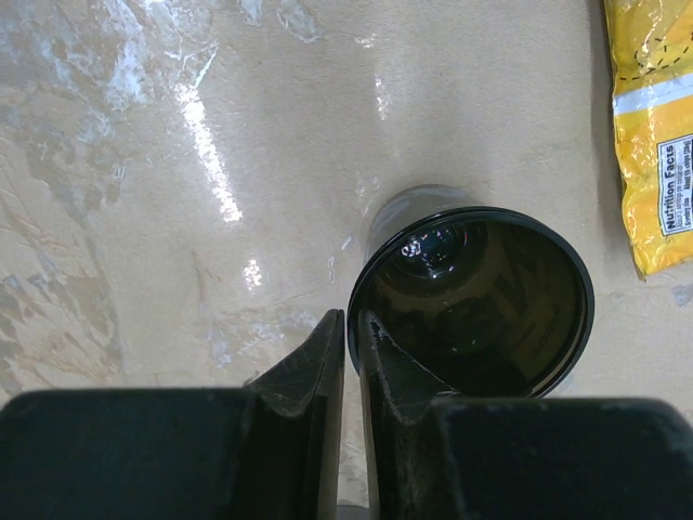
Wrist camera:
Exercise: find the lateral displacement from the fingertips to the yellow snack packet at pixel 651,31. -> 13.2 cm right
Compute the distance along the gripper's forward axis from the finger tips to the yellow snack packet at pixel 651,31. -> Around 11.6 cm
